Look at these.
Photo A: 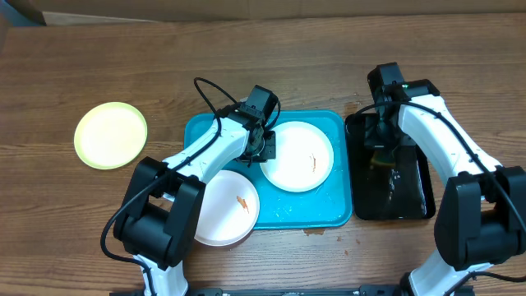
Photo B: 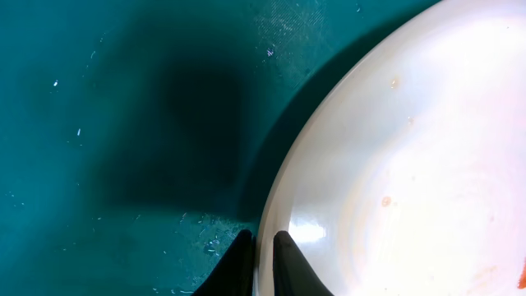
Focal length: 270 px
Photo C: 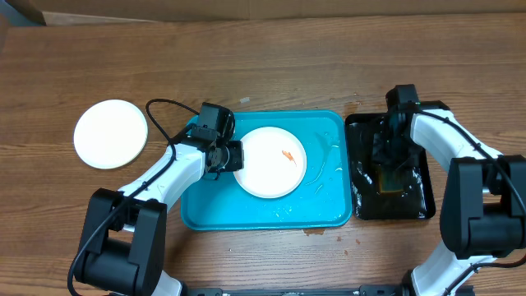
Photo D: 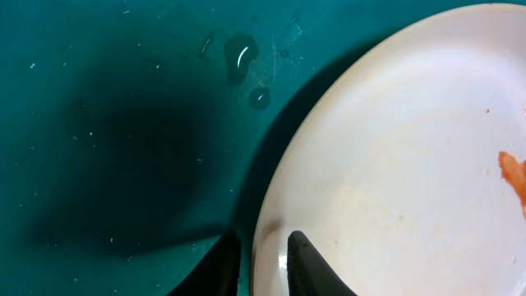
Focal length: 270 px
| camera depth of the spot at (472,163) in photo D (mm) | 119 |
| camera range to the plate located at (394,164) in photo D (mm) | 109 |
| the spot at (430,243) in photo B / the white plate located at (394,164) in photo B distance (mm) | 43 |
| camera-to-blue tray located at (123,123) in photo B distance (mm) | 91 |
